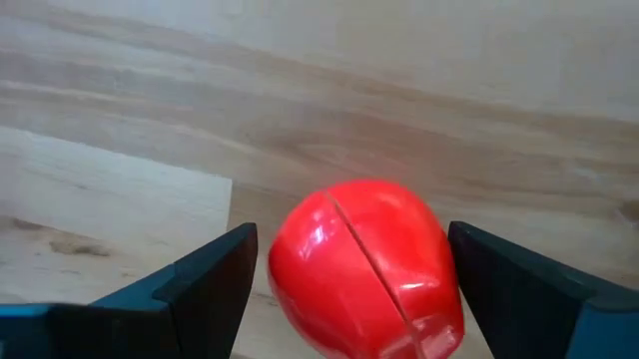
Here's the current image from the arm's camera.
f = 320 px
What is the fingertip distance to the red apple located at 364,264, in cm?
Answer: 2.4 cm in a straight line.
